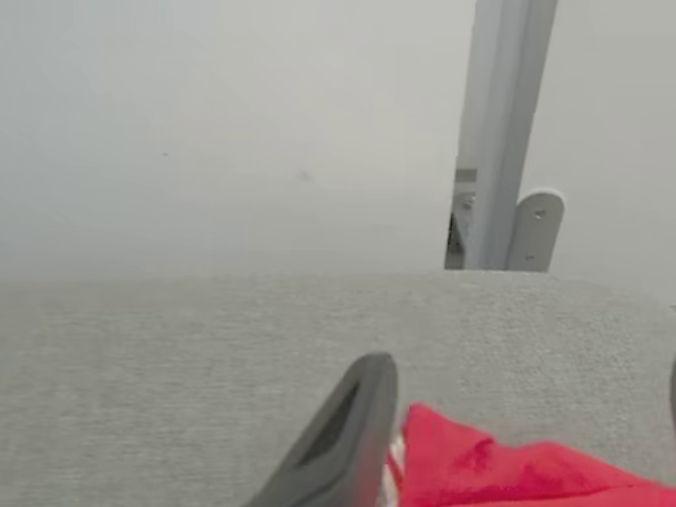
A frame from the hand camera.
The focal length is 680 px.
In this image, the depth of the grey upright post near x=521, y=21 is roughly 496 millimeters.
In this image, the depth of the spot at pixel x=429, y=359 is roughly 333 millimeters.
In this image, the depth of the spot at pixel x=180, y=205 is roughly 512 millimeters.
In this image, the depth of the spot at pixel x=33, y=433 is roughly 305 millimeters.
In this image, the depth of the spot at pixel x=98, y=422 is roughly 308 millimeters.
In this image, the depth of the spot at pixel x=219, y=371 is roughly 328 millimeters.
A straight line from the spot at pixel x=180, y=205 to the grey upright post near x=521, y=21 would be 282 millimeters long.
